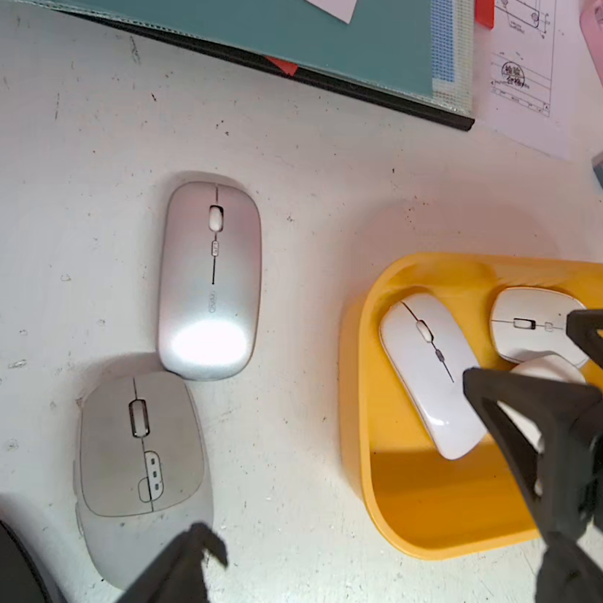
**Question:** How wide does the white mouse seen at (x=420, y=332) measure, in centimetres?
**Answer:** Maybe 5.4 cm.

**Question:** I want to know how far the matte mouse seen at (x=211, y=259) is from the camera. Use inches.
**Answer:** The matte mouse seen at (x=211, y=259) sits about 11.1 in away.

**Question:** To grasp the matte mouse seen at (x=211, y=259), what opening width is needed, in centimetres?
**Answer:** Around 5.5 cm, I'd say.

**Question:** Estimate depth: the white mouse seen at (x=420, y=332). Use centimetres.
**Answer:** 32.9 cm from the camera.

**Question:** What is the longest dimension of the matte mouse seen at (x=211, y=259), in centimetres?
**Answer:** About 10.9 cm.

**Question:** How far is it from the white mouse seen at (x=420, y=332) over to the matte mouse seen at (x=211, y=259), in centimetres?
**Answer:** About 14.1 cm apart.

